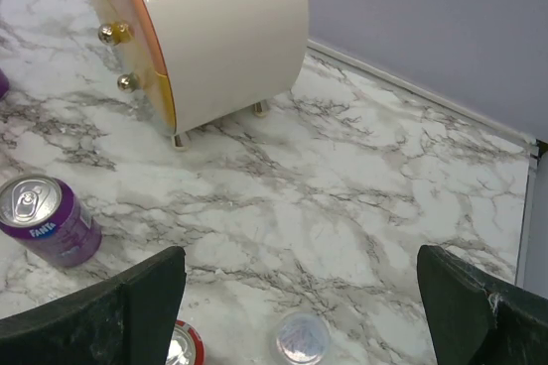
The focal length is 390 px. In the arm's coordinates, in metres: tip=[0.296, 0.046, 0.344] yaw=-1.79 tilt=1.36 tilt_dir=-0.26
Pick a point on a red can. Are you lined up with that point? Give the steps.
Red can: at (186, 351)
Spot straight below the gripper: (253, 354)
Offset right in the picture ≈ -0.060 m
Offset up in the picture ≈ -0.011 m
Picture right, in the arm's axes = (cos(yaw), sin(yaw)) = (cos(-1.79), sin(-1.79)) = (-0.217, -0.976)
Picture up, in the arm's axes = (-sin(yaw), cos(yaw)) = (0.976, -0.217)
Move = offset right × picture right + offset up × picture up = -0.060 × (-0.217, -0.976) + (-0.011) × (0.976, -0.217) = (0.002, 0.061) m
New position = tip + move = (0.296, 0.046) + (0.002, 0.061) = (0.298, 0.107) m
Length of the move = √(0.002² + 0.061²) = 0.061 m
Lined up (within 0.02 m)? 0.061 ≥ 0.02, so no
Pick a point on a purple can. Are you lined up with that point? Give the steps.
Purple can: at (43, 214)
Spot straight below the gripper: (253, 354)
Offset right in the picture ≈ -0.199 m
Offset up in the picture ≈ 0.101 m
Picture right, in the arm's axes = (cos(yaw), sin(yaw)) = (cos(-1.79), sin(-1.79)) = (-0.217, -0.976)
Picture up, in the arm's axes = (-sin(yaw), cos(yaw)) = (0.976, -0.217)
Move = offset right × picture right + offset up × picture up = -0.199 × (-0.217, -0.976) + 0.101 × (0.976, -0.217) = (0.142, 0.172) m
New position = tip + move = (0.296, 0.046) + (0.142, 0.172) = (0.438, 0.218) m
Length of the move = √(0.142² + 0.172²) = 0.223 m
Lined up (within 0.02 m)? 0.223 ≥ 0.02, so no
